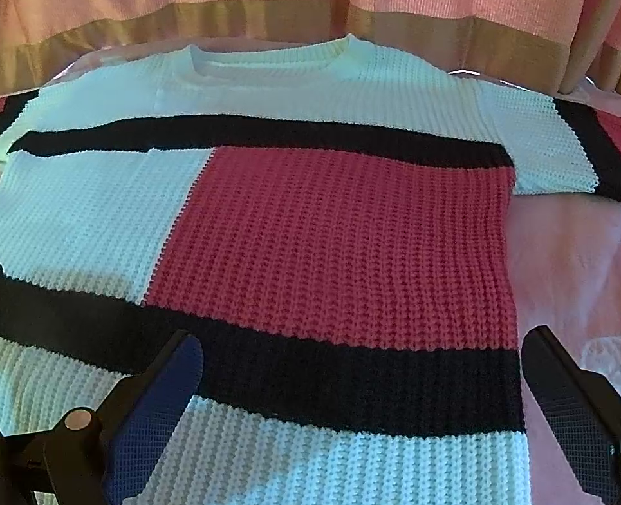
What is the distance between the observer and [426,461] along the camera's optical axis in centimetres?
14.5

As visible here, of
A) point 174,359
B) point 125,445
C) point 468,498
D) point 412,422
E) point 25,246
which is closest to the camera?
point 125,445

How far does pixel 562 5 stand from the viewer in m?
0.296

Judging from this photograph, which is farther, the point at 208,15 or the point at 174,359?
the point at 208,15

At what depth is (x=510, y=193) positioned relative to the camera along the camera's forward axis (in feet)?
0.826

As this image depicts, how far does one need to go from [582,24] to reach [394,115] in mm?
263

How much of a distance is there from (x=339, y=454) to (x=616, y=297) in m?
0.194

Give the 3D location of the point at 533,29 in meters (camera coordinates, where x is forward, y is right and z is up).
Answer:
(0.335, 0.238, 0.243)

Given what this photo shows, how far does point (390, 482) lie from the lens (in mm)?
141

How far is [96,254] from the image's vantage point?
0.765ft

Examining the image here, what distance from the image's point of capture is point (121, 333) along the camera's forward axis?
0.639 feet

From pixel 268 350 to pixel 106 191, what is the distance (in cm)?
18.7

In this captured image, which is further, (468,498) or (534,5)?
(534,5)

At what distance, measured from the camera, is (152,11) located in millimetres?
422

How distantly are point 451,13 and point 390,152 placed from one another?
0.209 m

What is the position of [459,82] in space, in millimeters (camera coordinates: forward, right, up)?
(365, 151, 177)

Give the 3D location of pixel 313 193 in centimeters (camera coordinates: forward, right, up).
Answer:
(26.6, 0.2, 3.9)

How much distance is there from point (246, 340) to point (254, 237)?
0.230 ft

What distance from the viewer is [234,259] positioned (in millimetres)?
228

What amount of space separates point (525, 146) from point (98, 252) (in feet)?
1.095

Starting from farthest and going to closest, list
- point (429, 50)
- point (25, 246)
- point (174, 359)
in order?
point (429, 50), point (25, 246), point (174, 359)

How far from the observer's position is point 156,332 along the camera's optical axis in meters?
0.195

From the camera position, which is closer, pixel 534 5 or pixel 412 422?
pixel 412 422
